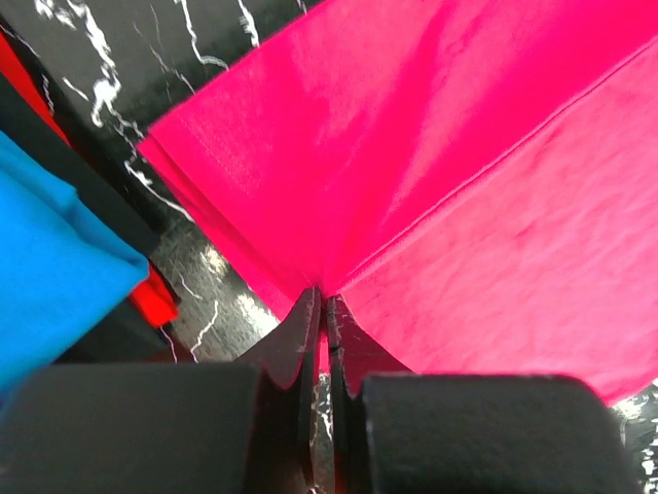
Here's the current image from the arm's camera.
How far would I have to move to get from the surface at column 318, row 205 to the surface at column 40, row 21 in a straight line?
0.145 meters
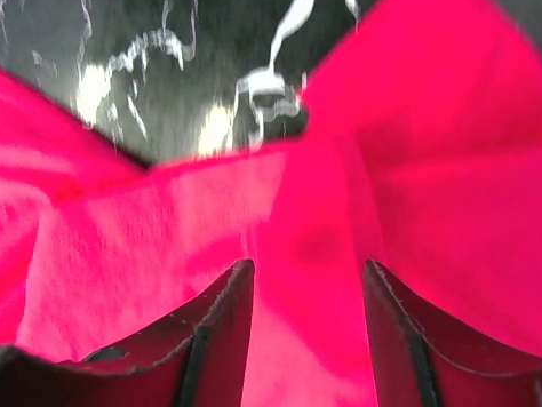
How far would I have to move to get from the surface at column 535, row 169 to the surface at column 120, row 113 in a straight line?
0.176 meters
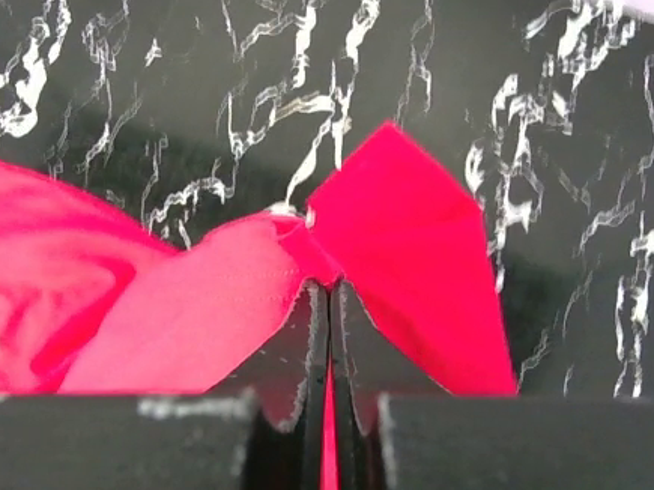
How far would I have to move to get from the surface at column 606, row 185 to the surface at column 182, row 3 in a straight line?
0.302 meters
